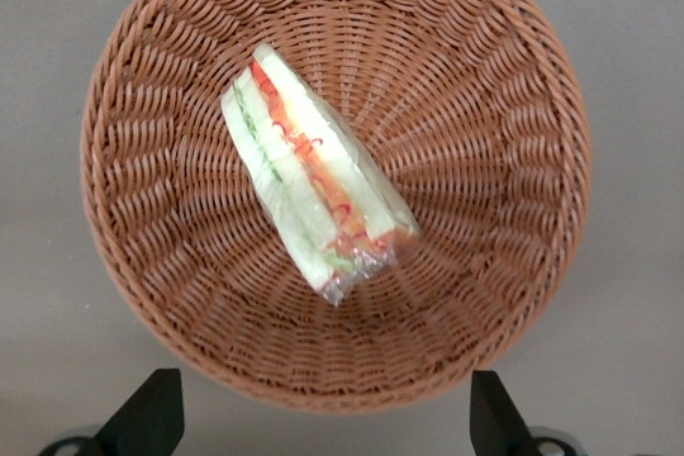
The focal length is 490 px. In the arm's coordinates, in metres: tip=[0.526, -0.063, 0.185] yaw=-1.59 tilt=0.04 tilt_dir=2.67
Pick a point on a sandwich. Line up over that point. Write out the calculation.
Sandwich: at (313, 169)
Going straight down, the gripper lands at: (352, 243)
Error right in the picture ~ -0.013 m
Error up in the picture ~ 0.062 m
Picture right, in the arm's axes = (cos(yaw), sin(yaw)) = (cos(-1.59), sin(-1.59)) = (-0.019, -1.000)
Picture up, in the arm's axes = (-sin(yaw), cos(yaw)) = (1.000, -0.019)
Move = error right * picture right + error up * picture up = -0.013 * (-0.019, -1.000) + 0.062 * (1.000, -0.019) = (0.062, 0.012) m
Target = tip + move = (0.526, -0.063) + (0.062, 0.012) = (0.588, -0.051) m
Length of the move = sqrt(0.062**2 + 0.012**2) = 0.063 m
Lined up before moving (within 0.02 m)? 0.063 >= 0.02, so no
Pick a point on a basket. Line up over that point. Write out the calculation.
Basket: at (516, 278)
Going straight down, the gripper lands at: (352, 243)
Error right in the picture ~ 0.103 m
Error up in the picture ~ -0.013 m
Picture right, in the arm's axes = (cos(yaw), sin(yaw)) = (cos(-1.59), sin(-1.59)) = (-0.019, -1.000)
Picture up, in the arm's axes = (-sin(yaw), cos(yaw)) = (1.000, -0.019)
Move = error right * picture right + error up * picture up = 0.103 * (-0.019, -1.000) + (-0.013) * (1.000, -0.019) = (-0.015, -0.103) m
Target = tip + move = (0.526, -0.063) + (-0.015, -0.103) = (0.511, -0.166) m
Length of the move = sqrt((-0.015)**2 + (-0.103)**2) = 0.104 m
Lined up before moving (within 0.02 m)? 0.104 >= 0.02, so no
